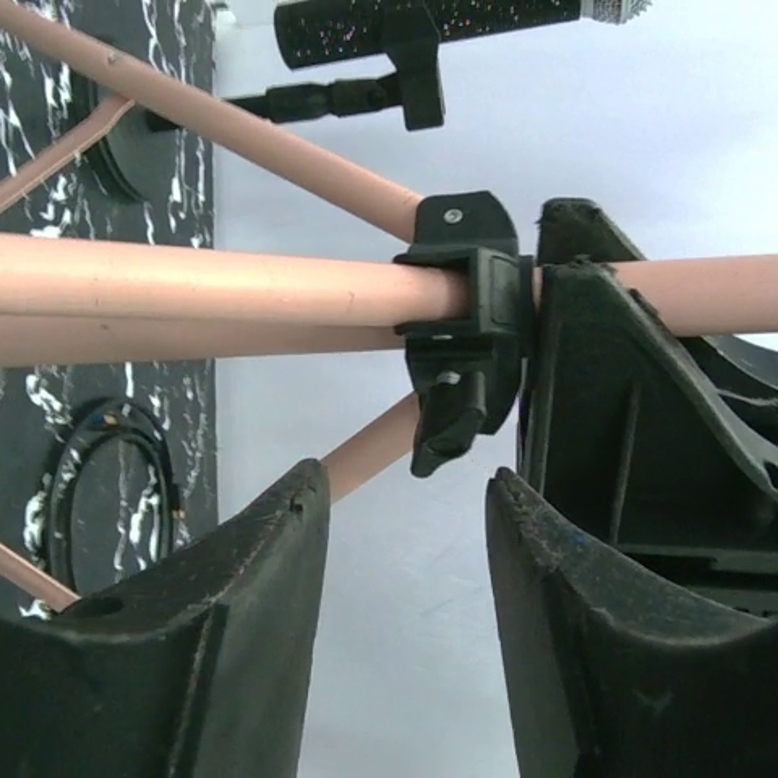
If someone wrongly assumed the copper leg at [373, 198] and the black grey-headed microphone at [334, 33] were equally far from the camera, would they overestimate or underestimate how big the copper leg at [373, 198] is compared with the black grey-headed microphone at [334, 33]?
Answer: Overestimate.
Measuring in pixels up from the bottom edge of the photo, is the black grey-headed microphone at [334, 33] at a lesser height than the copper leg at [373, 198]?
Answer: No.
